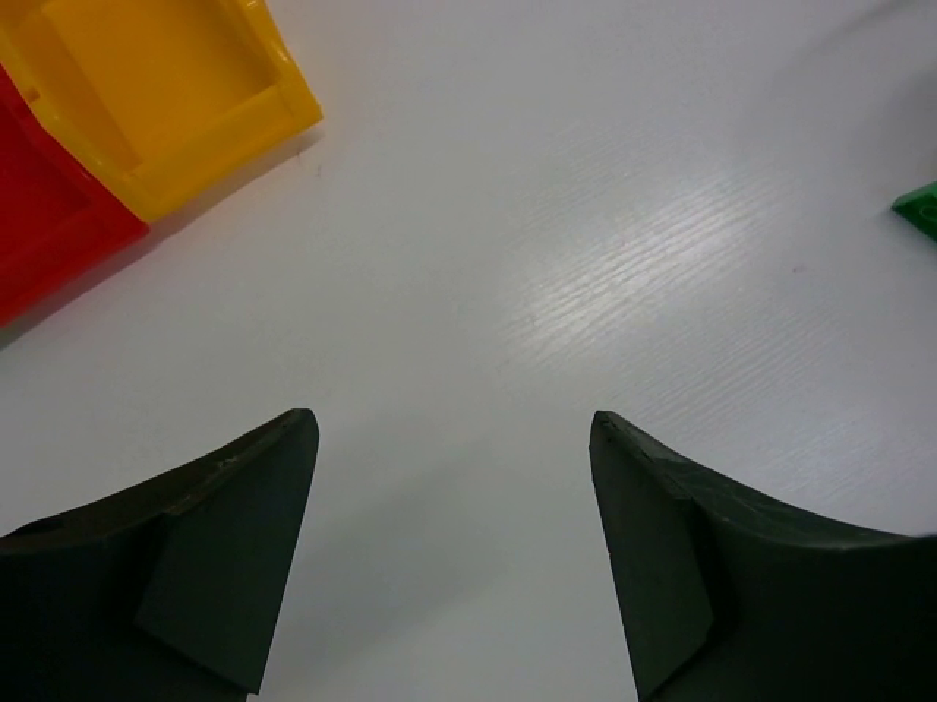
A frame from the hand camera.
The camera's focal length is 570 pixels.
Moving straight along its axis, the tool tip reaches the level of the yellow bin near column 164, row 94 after 26 centimetres.
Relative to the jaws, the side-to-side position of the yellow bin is 18 centimetres to the left.
